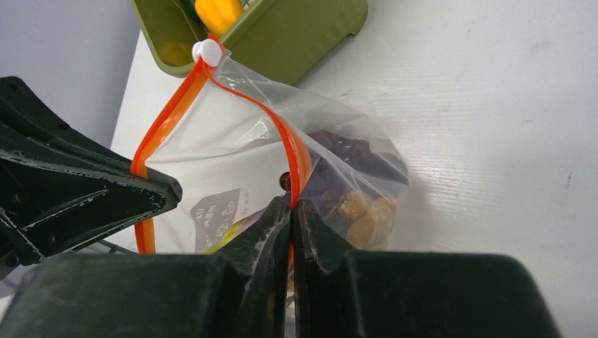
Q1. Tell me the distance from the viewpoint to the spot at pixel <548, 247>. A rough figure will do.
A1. The depth is 11 in.

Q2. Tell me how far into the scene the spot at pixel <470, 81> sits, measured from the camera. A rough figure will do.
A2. Around 13 in.

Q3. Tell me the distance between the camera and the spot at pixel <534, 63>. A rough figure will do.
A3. Estimated at 12 in.

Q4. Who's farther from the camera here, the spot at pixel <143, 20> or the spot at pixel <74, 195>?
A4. The spot at pixel <143, 20> is farther.

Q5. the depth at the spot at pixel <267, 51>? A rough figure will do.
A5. Close to 14 in.

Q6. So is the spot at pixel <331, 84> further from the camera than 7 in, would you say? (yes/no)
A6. yes

